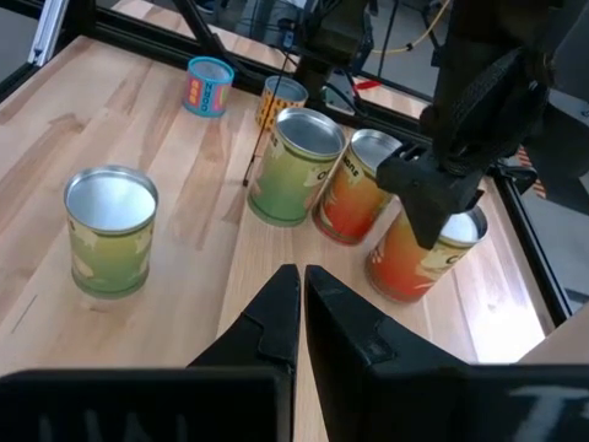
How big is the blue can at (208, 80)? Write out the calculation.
Physical span ≈ 8.1 cm
Opposite edges: (200, 114), (214, 58)
Apparent span = sqrt((214 - 200)^2 + (114 - 58)^2) = 58 px
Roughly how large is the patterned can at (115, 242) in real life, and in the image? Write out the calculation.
Physical span ≈ 11.3 cm
Opposite edges: (107, 166), (122, 296)
Apparent span = sqrt((122 - 107)^2 + (296 - 166)^2) = 131 px
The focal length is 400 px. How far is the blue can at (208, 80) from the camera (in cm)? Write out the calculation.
Distance = focal length * physical span / apparent span = 400 * 8.1 / 58 = 55.9 cm
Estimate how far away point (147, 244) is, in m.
0.329
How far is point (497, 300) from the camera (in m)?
0.498
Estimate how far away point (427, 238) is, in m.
0.314
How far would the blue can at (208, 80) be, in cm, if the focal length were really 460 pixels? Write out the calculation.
Distance = focal length * physical span / apparent span = 460 * 8.1 / 58 = 64.2 cm
